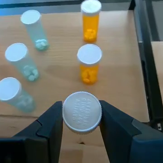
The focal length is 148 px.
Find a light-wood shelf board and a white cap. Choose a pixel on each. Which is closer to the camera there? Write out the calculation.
Light-wood shelf board: at (56, 68), depth ≈ 23.2 cm
White cap: at (82, 111), depth ≈ 9.6 cm
Compare the depths: 9.6 < 23.2
Answer: white cap
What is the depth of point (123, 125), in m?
0.07
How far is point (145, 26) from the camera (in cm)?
20.5
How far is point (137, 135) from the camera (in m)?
0.06
